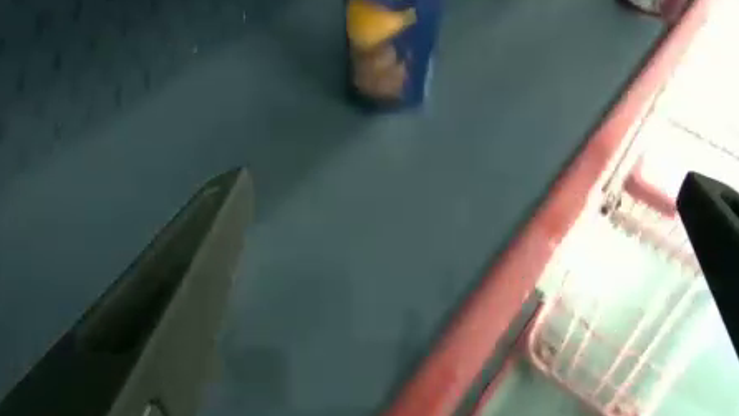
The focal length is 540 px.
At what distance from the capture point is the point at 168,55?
1.457 feet

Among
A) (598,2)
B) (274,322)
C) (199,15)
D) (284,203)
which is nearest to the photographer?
(274,322)

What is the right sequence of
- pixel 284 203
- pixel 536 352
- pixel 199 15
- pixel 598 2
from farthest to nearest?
pixel 536 352, pixel 598 2, pixel 199 15, pixel 284 203

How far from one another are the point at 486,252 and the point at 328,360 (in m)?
0.122

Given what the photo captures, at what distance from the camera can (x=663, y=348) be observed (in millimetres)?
1159

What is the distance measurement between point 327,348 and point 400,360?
43 millimetres

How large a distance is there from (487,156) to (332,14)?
216mm

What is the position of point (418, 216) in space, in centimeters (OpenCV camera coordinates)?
(3.4, 0.6, 37.6)

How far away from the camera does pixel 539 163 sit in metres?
0.400

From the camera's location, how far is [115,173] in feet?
1.317

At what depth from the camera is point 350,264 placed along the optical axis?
0.356 m

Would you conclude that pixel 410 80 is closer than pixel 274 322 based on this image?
No

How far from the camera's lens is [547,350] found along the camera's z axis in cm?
117.3

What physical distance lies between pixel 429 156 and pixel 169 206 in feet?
0.604

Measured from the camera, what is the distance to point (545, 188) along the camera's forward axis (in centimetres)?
38.6

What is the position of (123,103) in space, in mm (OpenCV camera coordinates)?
(-182, -78, 432)

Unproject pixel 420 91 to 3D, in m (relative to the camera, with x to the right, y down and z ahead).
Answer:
(0.038, -0.085, 0.405)

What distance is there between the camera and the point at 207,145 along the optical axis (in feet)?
1.370

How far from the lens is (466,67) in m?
0.468

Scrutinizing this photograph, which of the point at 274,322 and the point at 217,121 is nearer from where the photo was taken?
the point at 274,322

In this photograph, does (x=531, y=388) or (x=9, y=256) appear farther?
(x=531, y=388)

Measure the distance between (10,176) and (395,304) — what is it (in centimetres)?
27.1

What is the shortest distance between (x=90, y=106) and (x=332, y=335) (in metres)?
0.244
